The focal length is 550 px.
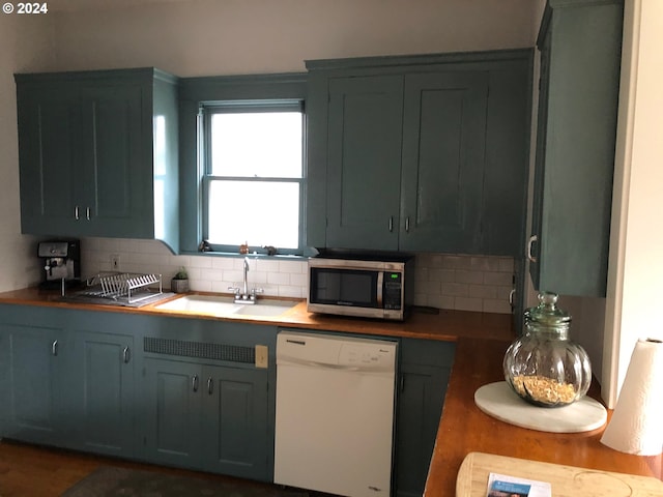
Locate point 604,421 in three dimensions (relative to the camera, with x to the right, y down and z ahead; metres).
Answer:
(0.83, 0.53, 1.66)

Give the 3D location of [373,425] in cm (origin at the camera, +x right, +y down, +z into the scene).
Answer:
(21, 90, 277)

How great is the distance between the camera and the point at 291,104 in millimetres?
3447

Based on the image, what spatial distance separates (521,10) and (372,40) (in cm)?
84

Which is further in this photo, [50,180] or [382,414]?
[50,180]

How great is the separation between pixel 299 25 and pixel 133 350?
2.20m

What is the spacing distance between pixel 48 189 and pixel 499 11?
2.97 meters

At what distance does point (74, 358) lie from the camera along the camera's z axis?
328 cm

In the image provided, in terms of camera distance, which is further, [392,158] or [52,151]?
[52,151]

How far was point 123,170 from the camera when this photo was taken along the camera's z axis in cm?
336

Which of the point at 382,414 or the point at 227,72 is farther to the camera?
the point at 227,72

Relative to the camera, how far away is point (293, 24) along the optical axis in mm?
3387

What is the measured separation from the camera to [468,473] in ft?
4.48

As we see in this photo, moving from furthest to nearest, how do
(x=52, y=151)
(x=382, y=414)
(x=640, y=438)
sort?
(x=52, y=151) > (x=382, y=414) > (x=640, y=438)

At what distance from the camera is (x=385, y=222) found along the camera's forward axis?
2988 millimetres

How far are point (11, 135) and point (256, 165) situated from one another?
1.58 meters

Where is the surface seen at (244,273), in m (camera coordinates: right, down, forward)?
(-0.56, 0.16, 3.51)

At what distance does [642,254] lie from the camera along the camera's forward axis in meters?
1.68

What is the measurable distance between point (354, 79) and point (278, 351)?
152cm

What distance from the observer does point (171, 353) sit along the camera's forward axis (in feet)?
10.2

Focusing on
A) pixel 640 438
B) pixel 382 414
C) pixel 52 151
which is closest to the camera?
pixel 640 438

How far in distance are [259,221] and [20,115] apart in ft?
5.51

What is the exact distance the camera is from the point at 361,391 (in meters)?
2.78
